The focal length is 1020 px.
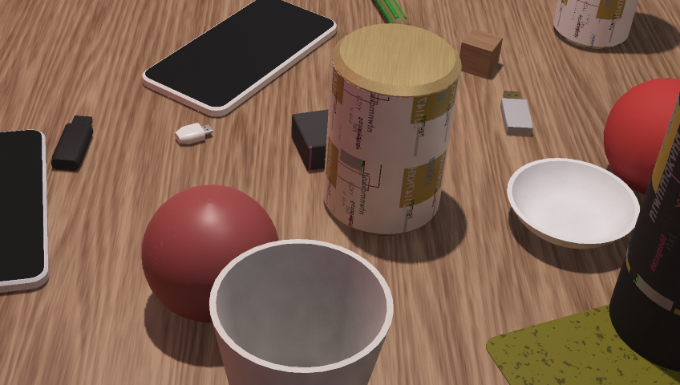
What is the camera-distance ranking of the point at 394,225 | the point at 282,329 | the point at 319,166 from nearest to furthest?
the point at 282,329 → the point at 394,225 → the point at 319,166

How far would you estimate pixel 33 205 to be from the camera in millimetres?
612

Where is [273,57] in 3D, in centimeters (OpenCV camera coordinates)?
(-5.0, -10.0, 75.4)

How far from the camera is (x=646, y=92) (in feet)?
2.096

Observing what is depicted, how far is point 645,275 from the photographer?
53.4 centimetres

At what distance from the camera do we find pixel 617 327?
56.9 cm

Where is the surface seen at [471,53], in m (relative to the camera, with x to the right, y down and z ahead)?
(0.098, -0.104, 0.758)

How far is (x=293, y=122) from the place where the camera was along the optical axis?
2.231ft

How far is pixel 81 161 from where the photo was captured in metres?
0.653

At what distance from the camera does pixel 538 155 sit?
2.283 feet

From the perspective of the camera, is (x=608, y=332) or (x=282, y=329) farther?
(x=608, y=332)

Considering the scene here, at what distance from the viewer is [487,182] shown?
0.670 meters

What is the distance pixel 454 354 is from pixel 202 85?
28.3 cm

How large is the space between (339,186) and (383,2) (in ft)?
0.854

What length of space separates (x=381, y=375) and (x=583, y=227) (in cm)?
17.8

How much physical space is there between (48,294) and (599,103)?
0.417m

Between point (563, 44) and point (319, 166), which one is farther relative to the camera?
point (563, 44)

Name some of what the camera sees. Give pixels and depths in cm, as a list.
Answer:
- bowl [572,203]: 65.2 cm
- ball [200,244]: 51.2 cm
- cube [480,53]: 75.5 cm
- can [389,127]: 56.6 cm
